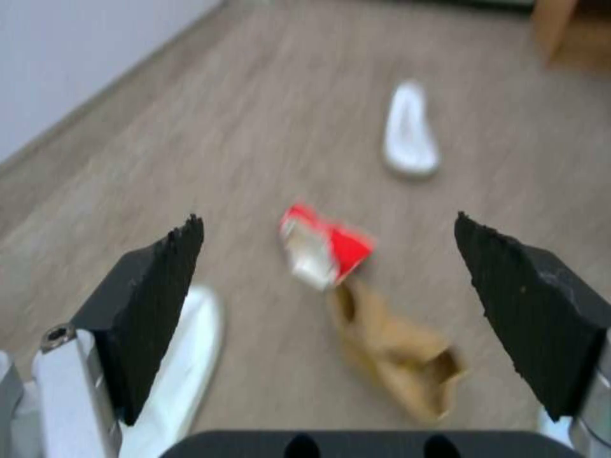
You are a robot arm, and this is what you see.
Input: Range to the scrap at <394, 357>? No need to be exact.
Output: 397mm
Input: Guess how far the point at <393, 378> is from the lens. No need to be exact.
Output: 360mm
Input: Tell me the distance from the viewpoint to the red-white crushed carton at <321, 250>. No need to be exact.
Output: 471mm
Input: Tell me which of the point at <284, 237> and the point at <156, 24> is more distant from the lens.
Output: the point at <156, 24>
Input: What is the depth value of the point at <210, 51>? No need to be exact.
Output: 998mm
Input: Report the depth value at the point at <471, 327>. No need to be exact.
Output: 449mm
